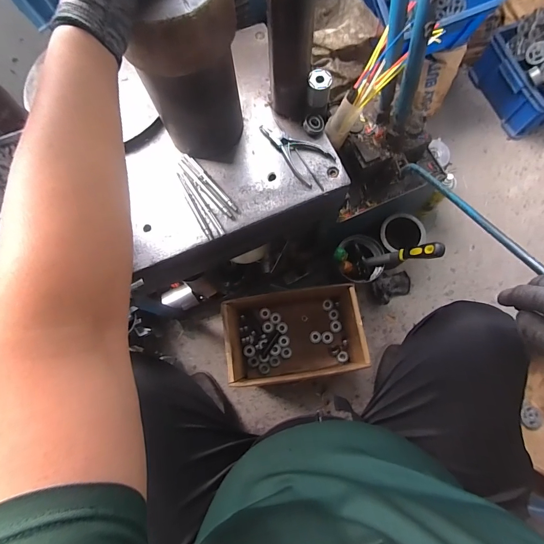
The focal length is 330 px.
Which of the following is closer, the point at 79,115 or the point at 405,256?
the point at 79,115

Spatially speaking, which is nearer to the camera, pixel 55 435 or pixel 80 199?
pixel 55 435

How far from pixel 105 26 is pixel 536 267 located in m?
0.521

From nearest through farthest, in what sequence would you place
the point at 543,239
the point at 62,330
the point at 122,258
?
1. the point at 62,330
2. the point at 122,258
3. the point at 543,239

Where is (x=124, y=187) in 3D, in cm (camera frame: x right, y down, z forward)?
(-13.7, -7.9, 30.6)

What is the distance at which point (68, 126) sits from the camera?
0.250m

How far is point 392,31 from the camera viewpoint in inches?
20.37

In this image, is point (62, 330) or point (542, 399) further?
point (542, 399)

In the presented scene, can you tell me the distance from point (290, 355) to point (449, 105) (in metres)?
0.946

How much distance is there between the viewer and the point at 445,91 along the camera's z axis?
100.1 cm

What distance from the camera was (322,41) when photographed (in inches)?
26.61

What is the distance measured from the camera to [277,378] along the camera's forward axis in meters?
0.726

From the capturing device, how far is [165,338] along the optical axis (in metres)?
0.930

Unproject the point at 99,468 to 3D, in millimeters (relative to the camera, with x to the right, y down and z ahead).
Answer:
(-104, 119, 200)

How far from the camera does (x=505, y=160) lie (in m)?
1.049

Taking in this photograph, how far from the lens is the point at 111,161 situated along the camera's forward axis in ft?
0.951

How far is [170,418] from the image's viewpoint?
467 mm

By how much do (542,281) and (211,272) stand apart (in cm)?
65.2

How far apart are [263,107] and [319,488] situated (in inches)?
23.00

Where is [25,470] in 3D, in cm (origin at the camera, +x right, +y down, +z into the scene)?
(-13.8, 11.1, 18.5)

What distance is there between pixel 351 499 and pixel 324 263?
64.1 centimetres

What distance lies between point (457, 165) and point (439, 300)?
1.446ft

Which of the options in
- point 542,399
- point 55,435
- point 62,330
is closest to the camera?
point 55,435
